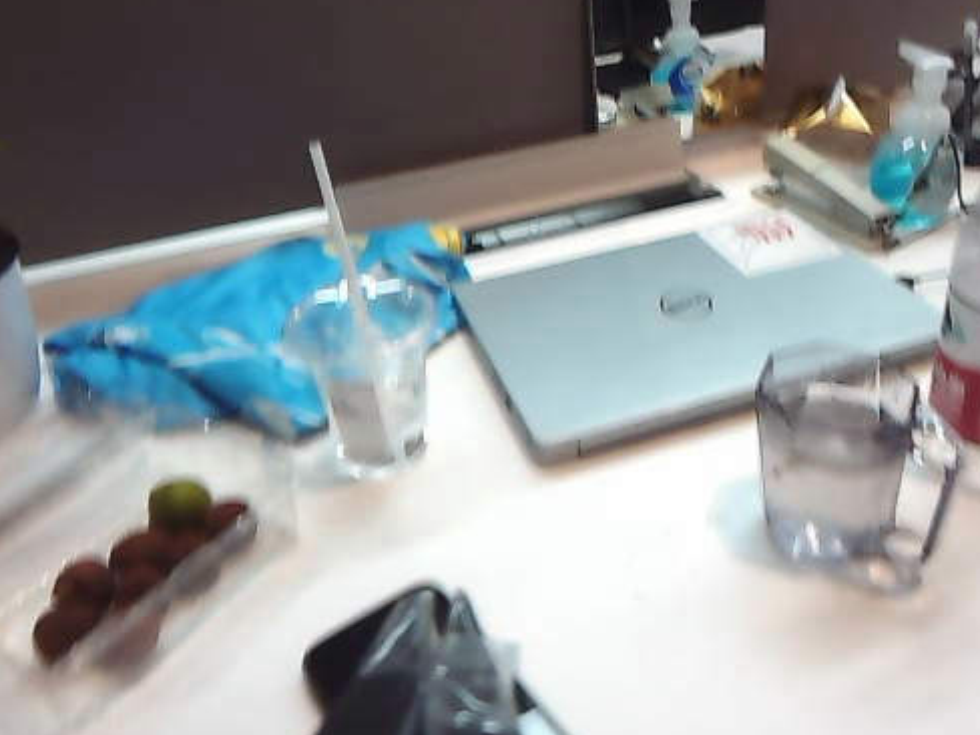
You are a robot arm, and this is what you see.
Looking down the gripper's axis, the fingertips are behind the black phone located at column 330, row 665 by 23.8 centimeters.
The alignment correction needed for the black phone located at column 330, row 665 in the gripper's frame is 9.1 centimeters left and 31.7 centimeters down.
